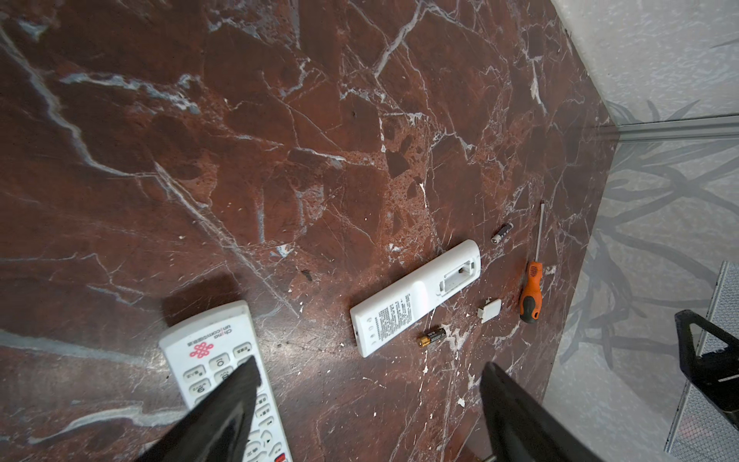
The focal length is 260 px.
<question>Which is positioned closer to the gripper's fingertips, the buttoned remote or the white cover @ (490,311)?</question>
<answer>The buttoned remote.</answer>
<question>What's the horizontal direction, as seen in this image, that the remote control should be moved to line up with the gripper?</question>
<answer>Left.</answer>
<question>Which way, closer to the camera or farther from it, must the remote control be carried to arrive at the white cover @ (490,311)?</question>
<answer>Farther.</answer>
